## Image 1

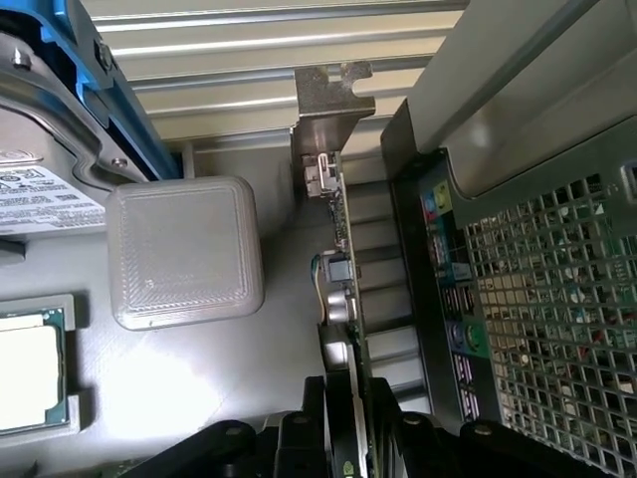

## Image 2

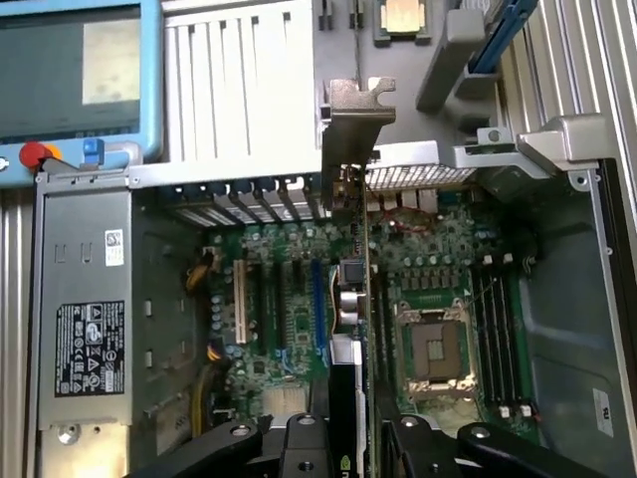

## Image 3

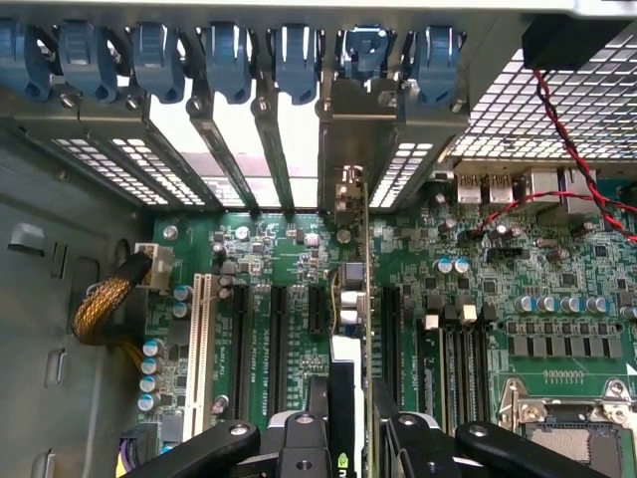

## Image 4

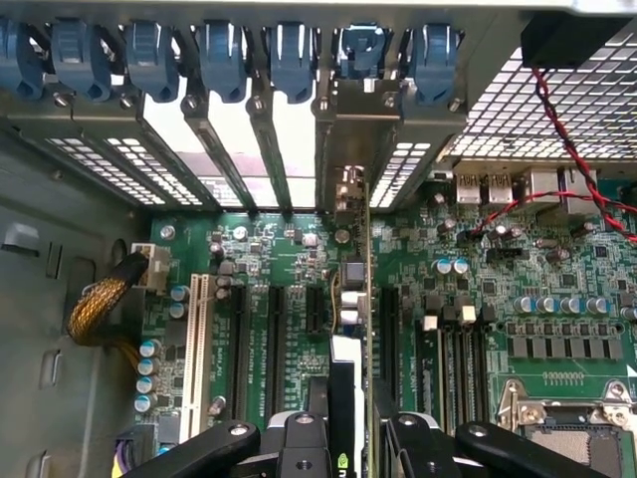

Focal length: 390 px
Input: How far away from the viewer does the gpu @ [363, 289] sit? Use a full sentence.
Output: By my estimate, the gpu @ [363, 289] is 16.3 cm from the camera.
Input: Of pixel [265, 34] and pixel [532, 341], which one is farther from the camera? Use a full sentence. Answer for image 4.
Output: Between pixel [532, 341] and pixel [265, 34], the greater distance from the camera belongs to pixel [532, 341].
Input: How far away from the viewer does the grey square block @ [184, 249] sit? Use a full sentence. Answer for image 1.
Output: The distance between the lens and the grey square block @ [184, 249] is 7.6 cm.
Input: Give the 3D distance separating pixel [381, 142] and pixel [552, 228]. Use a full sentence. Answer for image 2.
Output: Between pixel [381, 142] and pixel [552, 228], the distance is 19.7 cm.
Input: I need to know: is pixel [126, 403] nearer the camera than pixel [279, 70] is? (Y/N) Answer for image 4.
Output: N.
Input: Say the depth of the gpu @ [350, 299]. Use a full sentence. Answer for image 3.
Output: The distance from the camera to the gpu @ [350, 299] is 15.9 cm.
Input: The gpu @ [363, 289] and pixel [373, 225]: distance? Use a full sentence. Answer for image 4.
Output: The Euclidean distance from the gpu @ [363, 289] to pixel [373, 225] measures 7.2 cm.
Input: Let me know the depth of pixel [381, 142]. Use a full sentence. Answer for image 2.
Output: Seen from the camera, pixel [381, 142] lies at a depth of 44.2 cm.
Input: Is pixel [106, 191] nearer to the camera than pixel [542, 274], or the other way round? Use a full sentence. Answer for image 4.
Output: Between pixel [542, 274] and pixel [106, 191], the one that comes first in depth is pixel [106, 191].
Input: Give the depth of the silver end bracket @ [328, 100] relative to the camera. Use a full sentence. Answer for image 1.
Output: The estimated depth of the silver end bracket @ [328, 100] from the camera is 9.9 cm.
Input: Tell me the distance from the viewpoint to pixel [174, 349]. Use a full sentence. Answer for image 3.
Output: The photo places pixel [174, 349] at a depth of 21.2 cm.
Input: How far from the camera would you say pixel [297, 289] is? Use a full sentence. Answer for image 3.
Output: The range from the camera to pixel [297, 289] is 22.1 cm.
